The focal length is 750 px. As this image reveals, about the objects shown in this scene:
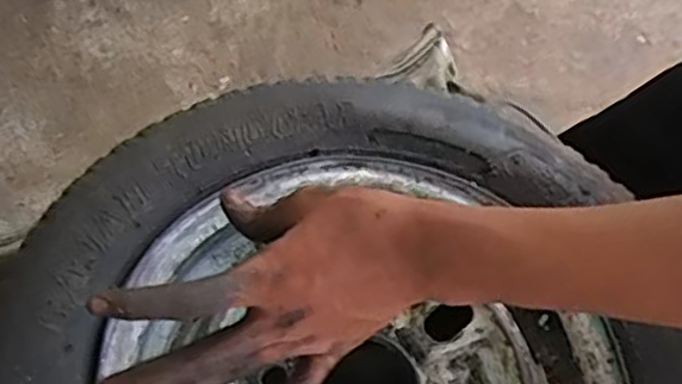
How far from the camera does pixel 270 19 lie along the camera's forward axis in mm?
1498

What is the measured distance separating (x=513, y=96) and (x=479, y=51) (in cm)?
11.1

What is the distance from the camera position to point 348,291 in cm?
37.1

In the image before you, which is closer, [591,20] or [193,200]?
[193,200]

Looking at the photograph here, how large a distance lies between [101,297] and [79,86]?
3.760ft

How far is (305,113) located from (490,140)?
13.9 centimetres

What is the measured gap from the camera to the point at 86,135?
1345 millimetres

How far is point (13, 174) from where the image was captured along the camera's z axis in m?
1.29

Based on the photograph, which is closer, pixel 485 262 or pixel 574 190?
pixel 485 262

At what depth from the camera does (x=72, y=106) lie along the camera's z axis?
137.0cm

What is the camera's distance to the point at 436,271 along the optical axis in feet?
1.20

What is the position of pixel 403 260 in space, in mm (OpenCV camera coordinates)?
(30, 33, 368)

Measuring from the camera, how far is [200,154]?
0.54m

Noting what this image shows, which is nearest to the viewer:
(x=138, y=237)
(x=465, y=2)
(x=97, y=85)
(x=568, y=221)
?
(x=568, y=221)

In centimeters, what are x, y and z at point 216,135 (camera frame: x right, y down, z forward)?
(-9.2, -4.2, 54.8)

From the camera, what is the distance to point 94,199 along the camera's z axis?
0.52 metres

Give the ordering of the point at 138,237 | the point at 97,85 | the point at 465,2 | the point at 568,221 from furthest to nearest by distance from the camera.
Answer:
the point at 465,2 > the point at 97,85 > the point at 138,237 > the point at 568,221

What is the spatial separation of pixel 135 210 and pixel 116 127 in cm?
90.1

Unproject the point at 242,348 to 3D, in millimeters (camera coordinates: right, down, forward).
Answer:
(-48, 76, 365)

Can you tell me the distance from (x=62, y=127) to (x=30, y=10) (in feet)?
0.90

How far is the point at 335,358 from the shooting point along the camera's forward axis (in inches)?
15.51

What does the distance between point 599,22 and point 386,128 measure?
1.12m

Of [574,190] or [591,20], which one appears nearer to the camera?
[574,190]
